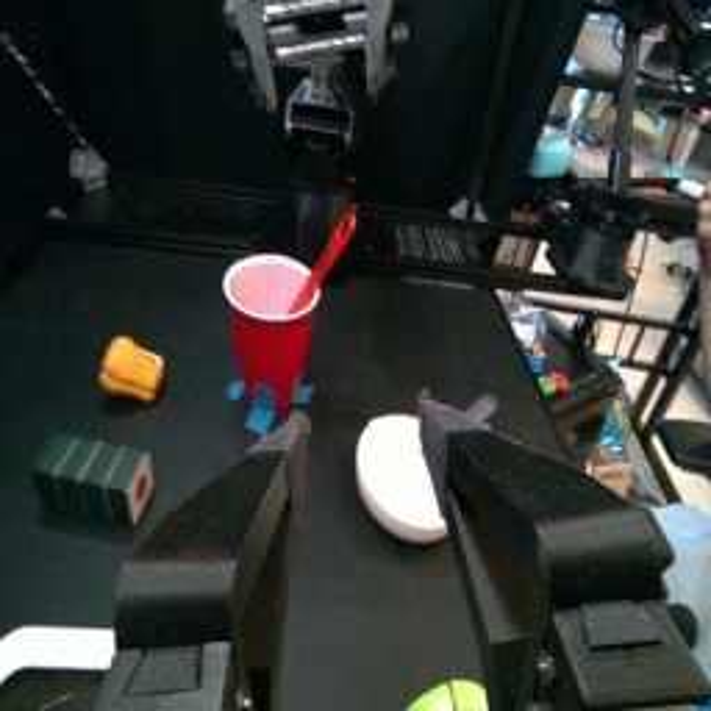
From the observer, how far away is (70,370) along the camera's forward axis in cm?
45.6

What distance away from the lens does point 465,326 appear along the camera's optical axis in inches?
23.89

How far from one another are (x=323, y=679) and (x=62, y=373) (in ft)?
1.175

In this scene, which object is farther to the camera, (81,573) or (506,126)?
(506,126)

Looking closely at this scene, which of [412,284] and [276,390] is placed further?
[412,284]

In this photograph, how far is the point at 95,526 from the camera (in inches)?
13.79

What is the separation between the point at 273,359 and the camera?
41.6 centimetres

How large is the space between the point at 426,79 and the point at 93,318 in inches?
22.37

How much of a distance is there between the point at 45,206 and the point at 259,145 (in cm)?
33.1

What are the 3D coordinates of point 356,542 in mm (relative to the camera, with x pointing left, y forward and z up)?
(0, 377, -120)

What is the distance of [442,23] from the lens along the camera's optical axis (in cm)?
67.5

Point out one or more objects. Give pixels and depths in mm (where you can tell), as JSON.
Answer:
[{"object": "small orange-yellow block", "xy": [129, 367], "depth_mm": 424}, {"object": "black table", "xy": [168, 306], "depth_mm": 551}, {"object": "red utensil handle", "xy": [331, 245]}, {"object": "red ribbed plastic cup", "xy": [273, 318]}]

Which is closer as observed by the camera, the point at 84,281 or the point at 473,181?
the point at 84,281

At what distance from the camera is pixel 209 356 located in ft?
1.651

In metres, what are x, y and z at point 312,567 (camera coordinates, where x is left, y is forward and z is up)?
(0.037, 0.358, -0.129)

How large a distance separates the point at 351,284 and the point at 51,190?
18.06 inches

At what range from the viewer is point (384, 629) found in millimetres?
333

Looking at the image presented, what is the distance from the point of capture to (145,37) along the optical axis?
67.4 centimetres
